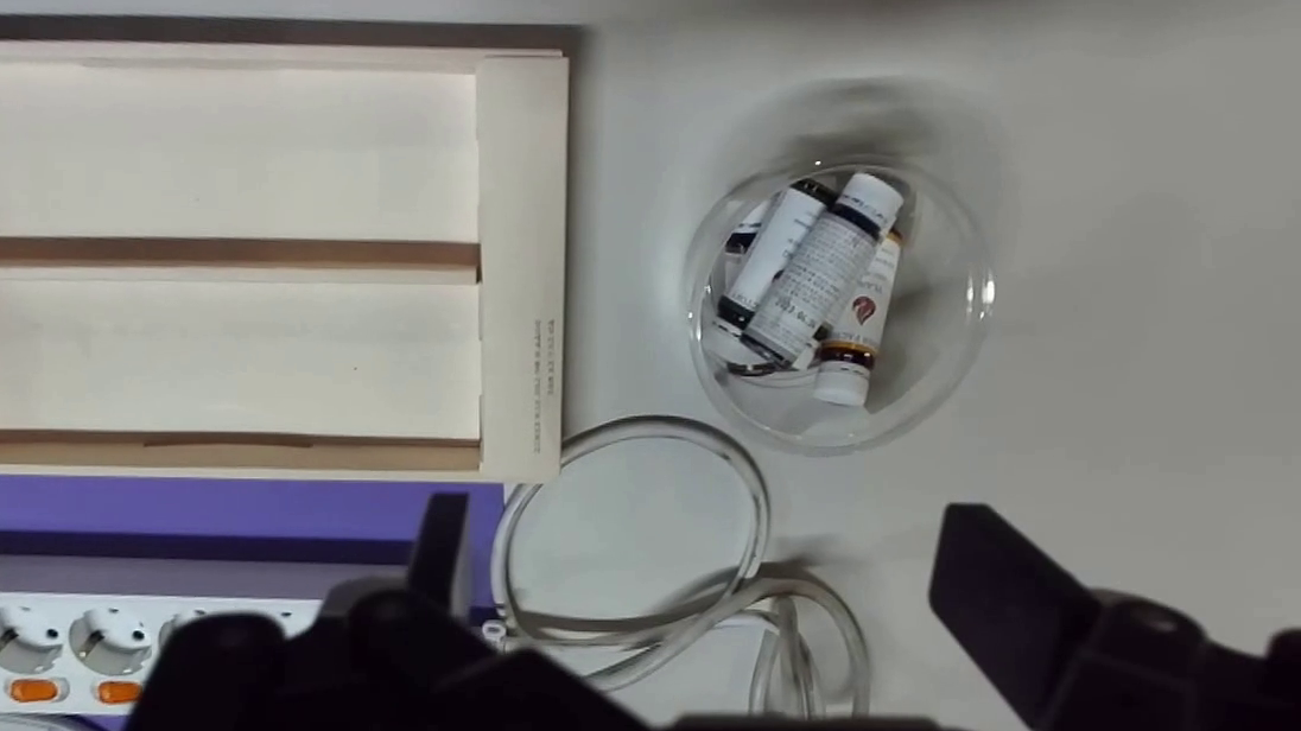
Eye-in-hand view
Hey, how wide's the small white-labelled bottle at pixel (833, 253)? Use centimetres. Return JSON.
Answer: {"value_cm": 2.6}
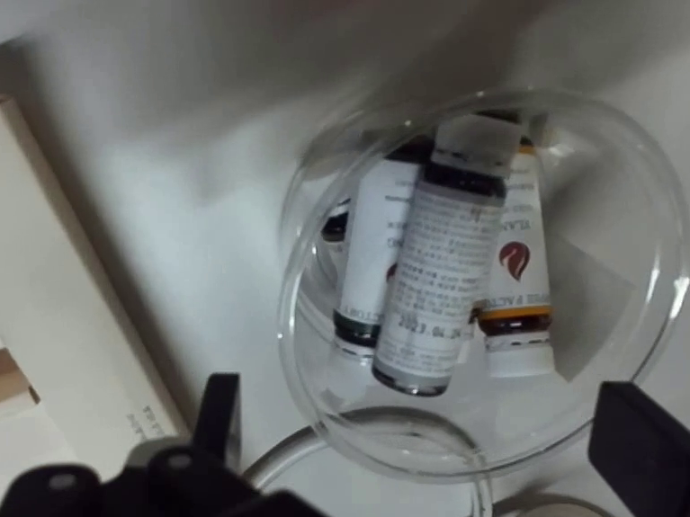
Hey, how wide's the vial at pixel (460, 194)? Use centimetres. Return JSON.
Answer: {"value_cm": 2.5}
